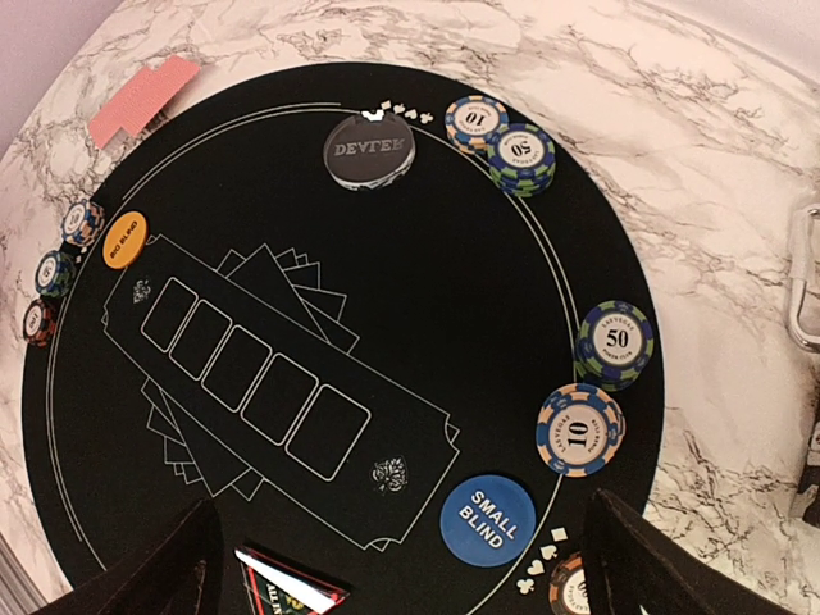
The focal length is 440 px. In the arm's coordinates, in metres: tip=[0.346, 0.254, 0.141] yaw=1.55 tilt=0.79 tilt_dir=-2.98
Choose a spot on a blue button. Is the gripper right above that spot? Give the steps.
Blue button: pixel (488, 513)
Going straight down, the gripper lands at: (448, 482)
Gap right in the image ≈ 0.020 m
Gap up in the image ≈ -0.017 m
Image right, in the arm's axes = (cos(yaw), sin(yaw)) = (cos(1.55), sin(1.55)) = (0.021, 1.000)
Image up, in the arm's axes = (-sin(yaw), cos(yaw)) = (-1.000, 0.021)
Move = gap right × image right + gap up × image up = 0.020 × (0.021, 1.000) + (-0.017) × (-1.000, 0.021) = (0.017, 0.020) m
New position = tip + move = (0.346, 0.254) + (0.017, 0.020) = (0.363, 0.274) m
Length of the move = √(0.017² + 0.020²) = 0.026 m
Lined up (within 0.02 m)? 0.026 ≥ 0.02, so no
